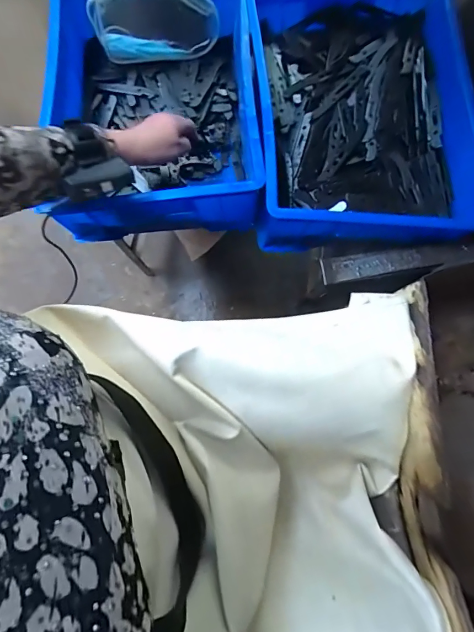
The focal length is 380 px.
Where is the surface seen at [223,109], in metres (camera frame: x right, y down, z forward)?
(-0.024, -0.365, 0.631)

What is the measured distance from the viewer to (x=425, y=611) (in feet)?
1.235

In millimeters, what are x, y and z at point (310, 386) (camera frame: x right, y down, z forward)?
(69, 62, 371)

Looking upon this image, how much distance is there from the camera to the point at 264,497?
0.390 m

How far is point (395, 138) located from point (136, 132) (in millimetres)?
393

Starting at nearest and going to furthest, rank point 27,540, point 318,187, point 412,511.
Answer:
point 27,540 → point 412,511 → point 318,187

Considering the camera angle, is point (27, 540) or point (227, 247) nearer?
point (27, 540)

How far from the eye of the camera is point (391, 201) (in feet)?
1.823

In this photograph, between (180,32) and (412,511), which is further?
(180,32)

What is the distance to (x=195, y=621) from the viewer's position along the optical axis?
33.5 centimetres

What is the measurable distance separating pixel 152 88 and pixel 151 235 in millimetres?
546

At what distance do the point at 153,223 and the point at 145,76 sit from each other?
0.299m

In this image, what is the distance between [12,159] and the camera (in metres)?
0.340

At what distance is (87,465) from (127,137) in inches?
15.89

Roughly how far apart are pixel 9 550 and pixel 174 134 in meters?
0.454

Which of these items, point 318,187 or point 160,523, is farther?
point 318,187

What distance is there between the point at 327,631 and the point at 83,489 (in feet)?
1.014

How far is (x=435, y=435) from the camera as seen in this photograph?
0.368m

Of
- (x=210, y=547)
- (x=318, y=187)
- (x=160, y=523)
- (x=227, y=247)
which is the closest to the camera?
(x=160, y=523)

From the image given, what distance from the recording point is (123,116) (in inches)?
23.66

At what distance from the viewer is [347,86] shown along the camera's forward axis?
0.573 meters

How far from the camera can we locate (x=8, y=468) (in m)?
0.169

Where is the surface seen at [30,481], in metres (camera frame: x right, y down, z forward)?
(-0.088, 0.069, 0.172)
